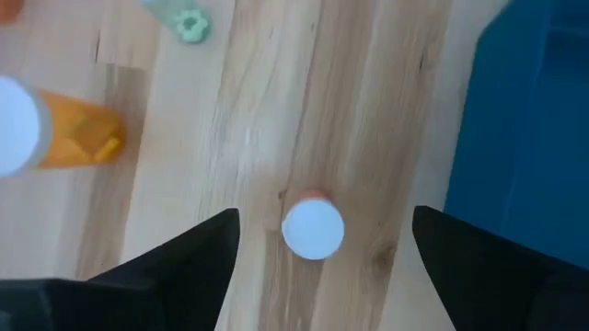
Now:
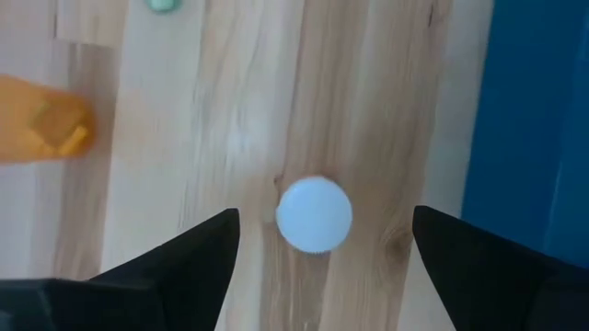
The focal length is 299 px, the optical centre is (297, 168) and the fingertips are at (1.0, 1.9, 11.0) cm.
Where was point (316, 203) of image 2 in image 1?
[315, 215]
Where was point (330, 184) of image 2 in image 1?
[327, 202]
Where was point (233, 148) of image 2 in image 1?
[244, 164]
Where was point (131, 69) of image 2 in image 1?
[160, 90]
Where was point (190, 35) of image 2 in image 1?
[213, 64]
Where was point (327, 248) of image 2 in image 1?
[322, 257]
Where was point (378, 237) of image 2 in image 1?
[366, 250]
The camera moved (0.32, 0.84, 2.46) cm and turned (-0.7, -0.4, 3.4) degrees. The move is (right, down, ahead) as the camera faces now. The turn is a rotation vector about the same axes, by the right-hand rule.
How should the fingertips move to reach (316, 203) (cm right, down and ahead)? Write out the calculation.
In image 1: (315, 215)
Lens distortion: small
With the camera's turn undone = (315, 215) rotated by (0.7, 0.4, -3.4) degrees = (320, 210)
Disparity in y = 210 - 203 = 7 px, too small to triangulate
Depth ≈ 9.8 cm
Right of the camera = (x - centre x) * depth / focal length = (316 - 297) * 9.8 / 299 = 0.6 cm
Down from the camera = (y - centre y) * depth / focal length = (203 - 168) * 9.8 / 299 = 1.1 cm
From the fingertips = (right, down, depth) - fingertips = (0.6, 1.1, 9.8) - (1.0, 1.9, 11.0) = (-0.4, -0.8, -1.2) cm
Between the fingers? maybe
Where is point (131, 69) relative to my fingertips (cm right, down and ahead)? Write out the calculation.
In image 1: (160, 90)
Lens distortion: small
With the camera's turn undone = (160, 90) rotated by (0.7, 0.4, -3.4) degrees = (158, 95)
Disparity in x = 158 - 131 = 27 px
Pixels from centre = 158 - 297 = -139 px
Depth = (focal length * move right - pixels from centre * move ahead) / disparity = (299 * 0.32 - (-139) * 2.46) / 27 = (95.68 - (-341.94)) / 27 = 437.62 / 27 = 16.2 cm
Right of the camera = (x - centre x) * depth / focal length = (131 - 297) * 16.2 / 299 = -9.0 cm
Down from the camera = (y - centre y) * depth / focal length = (69 - 168) * 16.2 / 299 = -5.4 cm
From the fingertips = (right, down, depth) - fingertips = (-9.0, -5.4, 16.2) - (1.0, 1.9, 11.0) = (-10.0, -7.3, 5.2) cm
Between the fingers? no
